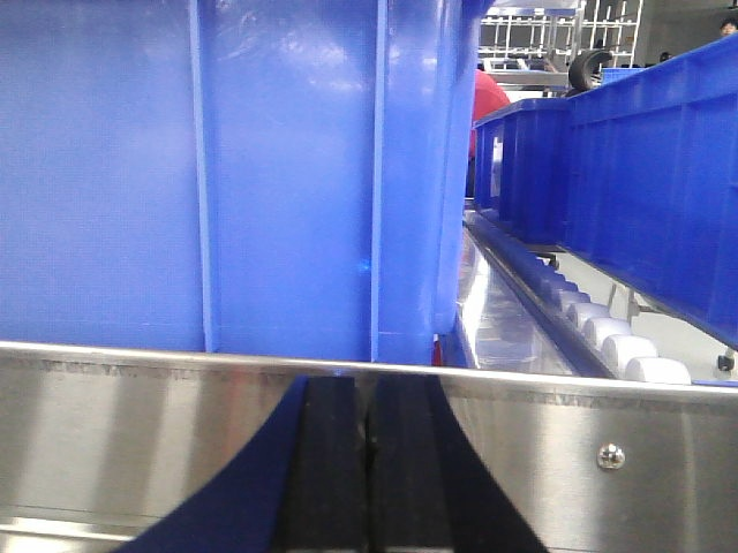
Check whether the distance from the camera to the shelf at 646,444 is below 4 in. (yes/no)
No

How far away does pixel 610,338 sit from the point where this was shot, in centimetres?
~28.7 cm

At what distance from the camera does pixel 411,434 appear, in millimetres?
~89 mm

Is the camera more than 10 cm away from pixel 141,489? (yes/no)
Yes

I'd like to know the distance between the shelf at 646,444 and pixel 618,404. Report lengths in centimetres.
~1.8 cm

